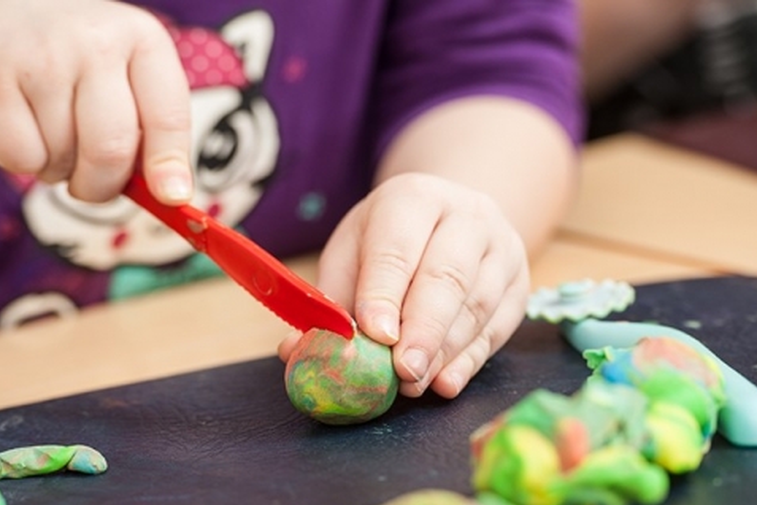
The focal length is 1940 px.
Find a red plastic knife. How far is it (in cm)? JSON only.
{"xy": [248, 265], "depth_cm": 64.3}
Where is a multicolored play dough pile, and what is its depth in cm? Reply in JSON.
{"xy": [603, 432], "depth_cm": 54.3}
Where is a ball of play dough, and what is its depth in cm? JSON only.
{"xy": [340, 377], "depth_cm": 61.5}
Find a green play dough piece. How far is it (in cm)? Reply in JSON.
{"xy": [46, 461], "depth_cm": 61.4}
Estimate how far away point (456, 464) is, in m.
0.591
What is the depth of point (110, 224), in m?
0.864
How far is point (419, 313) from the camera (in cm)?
63.7
